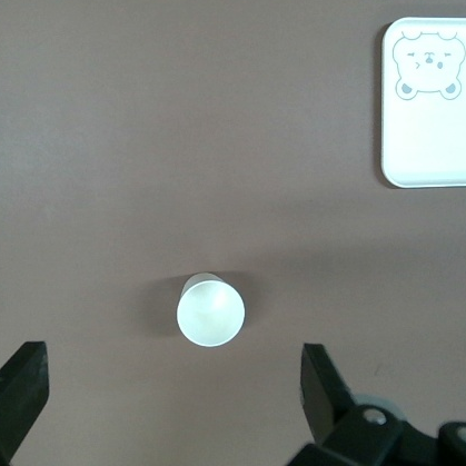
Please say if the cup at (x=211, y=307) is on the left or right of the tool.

right

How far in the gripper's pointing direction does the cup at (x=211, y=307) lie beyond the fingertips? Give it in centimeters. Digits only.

31.3

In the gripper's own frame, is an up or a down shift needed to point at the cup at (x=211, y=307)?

down

